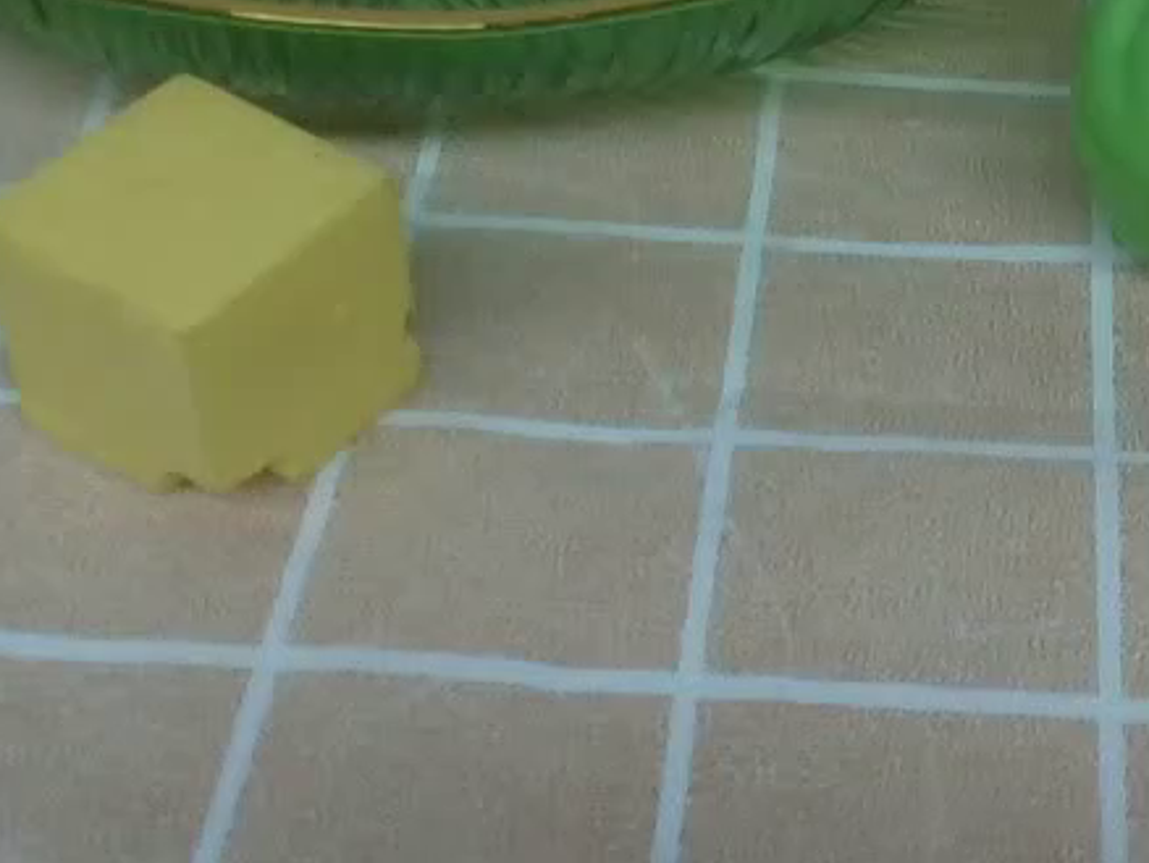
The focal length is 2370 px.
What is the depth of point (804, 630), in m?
0.28
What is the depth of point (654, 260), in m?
0.33
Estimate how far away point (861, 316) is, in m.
0.32
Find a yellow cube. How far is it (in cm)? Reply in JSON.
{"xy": [200, 287], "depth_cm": 26.8}
